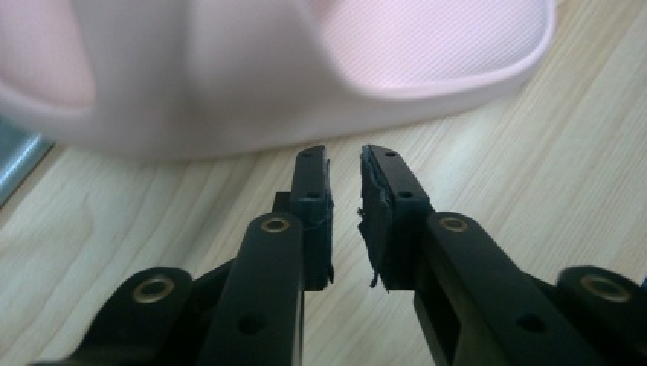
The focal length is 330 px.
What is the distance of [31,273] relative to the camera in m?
0.150

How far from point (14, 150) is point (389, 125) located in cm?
17.9

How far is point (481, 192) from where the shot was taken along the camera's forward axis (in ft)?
0.572

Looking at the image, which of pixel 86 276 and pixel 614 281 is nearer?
pixel 614 281

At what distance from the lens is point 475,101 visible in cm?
17.8

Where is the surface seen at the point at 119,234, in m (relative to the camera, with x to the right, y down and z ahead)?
(-0.096, 0.024, 0.155)

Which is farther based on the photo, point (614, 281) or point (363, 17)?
point (363, 17)

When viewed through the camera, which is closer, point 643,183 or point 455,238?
point 455,238

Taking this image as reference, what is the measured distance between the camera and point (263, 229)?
7.8 centimetres

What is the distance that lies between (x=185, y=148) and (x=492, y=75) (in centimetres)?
15.9

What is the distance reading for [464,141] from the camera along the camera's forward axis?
0.176 m

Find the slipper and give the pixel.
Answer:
(305, 69)

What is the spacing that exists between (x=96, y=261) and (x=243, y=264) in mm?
127

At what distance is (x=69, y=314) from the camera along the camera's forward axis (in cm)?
15.0

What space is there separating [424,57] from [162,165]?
145 millimetres

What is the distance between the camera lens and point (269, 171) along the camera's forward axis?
6.47 inches

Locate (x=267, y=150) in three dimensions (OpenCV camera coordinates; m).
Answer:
(-0.028, -0.016, 0.165)

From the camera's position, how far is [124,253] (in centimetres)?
15.5
